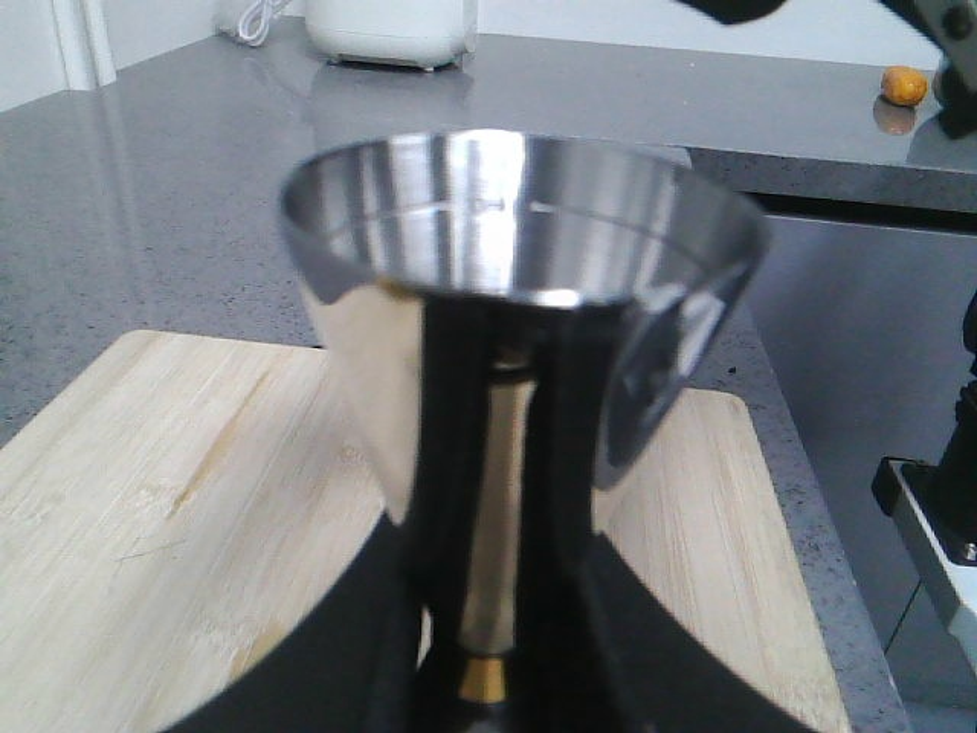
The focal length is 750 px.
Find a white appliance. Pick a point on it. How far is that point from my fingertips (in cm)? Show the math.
Where the fingertips would meet: pixel (486, 549), depth ~ 11.6 cm
White appliance: pixel (390, 31), depth ~ 91.2 cm
Forward = object depth - fingertip depth = 91.2 - 11.6 = 79.6 cm
Right of the fingertips ~ -11.9 cm
Down from the fingertips ~ -40.0 cm
Straight-line distance = sqrt(forward**2 + right**2 + down**2) = sqrt(79.6**2 + (-11.9)**2 + (-40.0)**2) = 89.9 cm
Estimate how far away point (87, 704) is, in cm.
19.2
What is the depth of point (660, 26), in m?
1.232
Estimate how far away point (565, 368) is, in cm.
6.5
